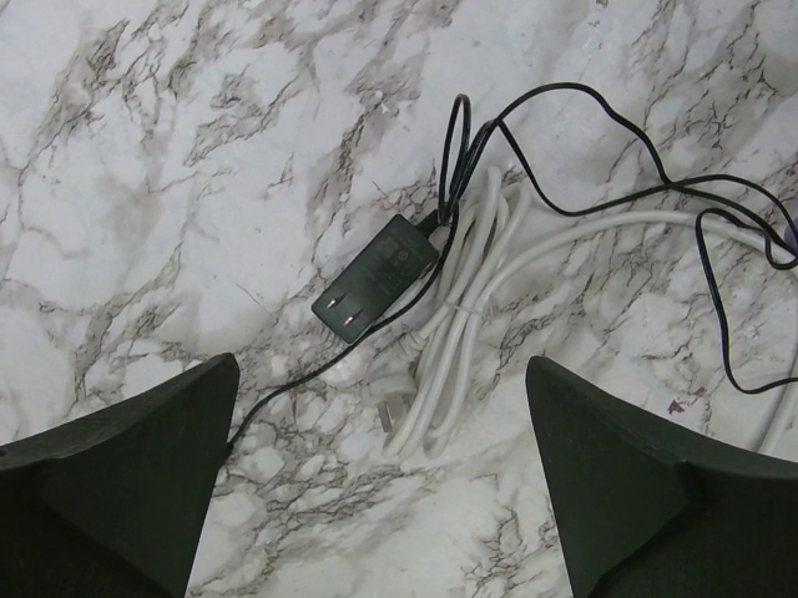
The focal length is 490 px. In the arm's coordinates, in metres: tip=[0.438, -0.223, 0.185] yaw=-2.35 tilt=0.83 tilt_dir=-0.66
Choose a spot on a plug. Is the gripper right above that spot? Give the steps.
Plug: at (400, 254)
Going straight down, the gripper lands at: (422, 325)
Offset right in the picture ≈ -0.009 m
Offset up in the picture ≈ 0.040 m
Picture right, in the arm's axes = (cos(yaw), sin(yaw)) = (cos(-2.35), sin(-2.35)) = (-0.703, -0.711)
Picture up, in the arm's axes = (-sin(yaw), cos(yaw)) = (0.711, -0.703)
Move = offset right · picture right + offset up · picture up = -0.009 · (-0.703, -0.711) + 0.040 · (0.711, -0.703) = (0.035, -0.022) m
Goal = tip + move = (0.438, -0.223) + (0.035, -0.022) = (0.473, -0.245) m
Length of the move = √(0.035² + (-0.022)²) = 0.041 m
Lined up (within 0.02 m)? 0.041 ≥ 0.02, so no
